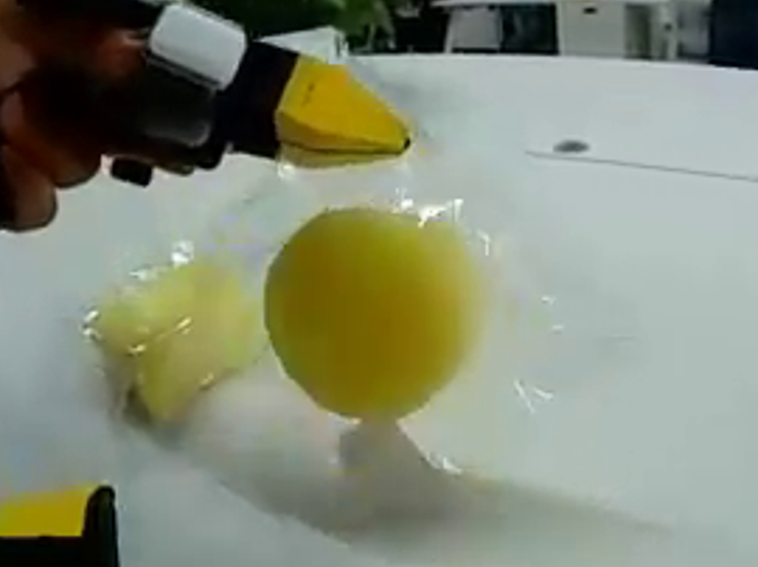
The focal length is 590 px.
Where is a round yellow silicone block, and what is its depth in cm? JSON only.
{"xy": [371, 293], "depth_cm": 19.8}
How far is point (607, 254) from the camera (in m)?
0.404
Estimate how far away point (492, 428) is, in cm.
26.2
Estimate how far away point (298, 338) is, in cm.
20.6
